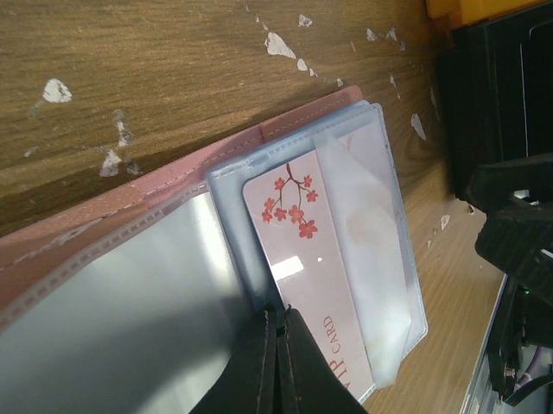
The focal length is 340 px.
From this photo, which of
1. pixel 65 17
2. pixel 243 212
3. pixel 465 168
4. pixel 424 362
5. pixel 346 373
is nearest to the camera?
pixel 65 17

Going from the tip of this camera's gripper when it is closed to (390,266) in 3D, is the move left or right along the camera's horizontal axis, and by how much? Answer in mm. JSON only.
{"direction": "right", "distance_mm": 42}

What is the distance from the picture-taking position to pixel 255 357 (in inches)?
2.61

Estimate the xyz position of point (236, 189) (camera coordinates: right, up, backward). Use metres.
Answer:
(-0.010, 0.005, -0.084)

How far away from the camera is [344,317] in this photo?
108mm

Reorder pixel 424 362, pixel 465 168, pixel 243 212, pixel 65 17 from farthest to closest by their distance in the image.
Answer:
pixel 465 168 → pixel 424 362 → pixel 243 212 → pixel 65 17

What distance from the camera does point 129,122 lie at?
7.2 cm

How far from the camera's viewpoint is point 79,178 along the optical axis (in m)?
0.065

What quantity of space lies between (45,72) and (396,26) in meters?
0.166

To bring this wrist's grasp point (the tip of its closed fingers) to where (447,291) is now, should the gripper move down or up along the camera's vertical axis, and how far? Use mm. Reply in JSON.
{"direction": "down", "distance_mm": 20}

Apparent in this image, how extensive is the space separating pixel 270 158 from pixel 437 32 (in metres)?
0.193

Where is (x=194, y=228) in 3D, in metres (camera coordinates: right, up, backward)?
(-0.019, -0.004, -0.079)

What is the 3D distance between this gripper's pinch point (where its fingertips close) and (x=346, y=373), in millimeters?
34

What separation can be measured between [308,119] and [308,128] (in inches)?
0.63

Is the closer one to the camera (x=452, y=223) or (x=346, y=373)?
(x=346, y=373)

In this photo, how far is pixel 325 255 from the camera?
101 millimetres

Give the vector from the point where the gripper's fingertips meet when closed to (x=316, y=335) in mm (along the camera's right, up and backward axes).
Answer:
(12, -3, -5)

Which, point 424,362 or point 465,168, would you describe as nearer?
point 424,362

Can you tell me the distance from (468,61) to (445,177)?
2.82 inches

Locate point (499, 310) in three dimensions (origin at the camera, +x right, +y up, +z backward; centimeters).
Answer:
(22.7, -10.1, -33.9)

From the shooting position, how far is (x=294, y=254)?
0.094 metres

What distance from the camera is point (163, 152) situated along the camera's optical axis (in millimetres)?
78

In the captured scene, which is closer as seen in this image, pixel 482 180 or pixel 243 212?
pixel 243 212

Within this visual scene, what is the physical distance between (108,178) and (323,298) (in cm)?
6.7

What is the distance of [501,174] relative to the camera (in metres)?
0.121

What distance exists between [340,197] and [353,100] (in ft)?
0.177

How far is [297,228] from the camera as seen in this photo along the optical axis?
9.4cm
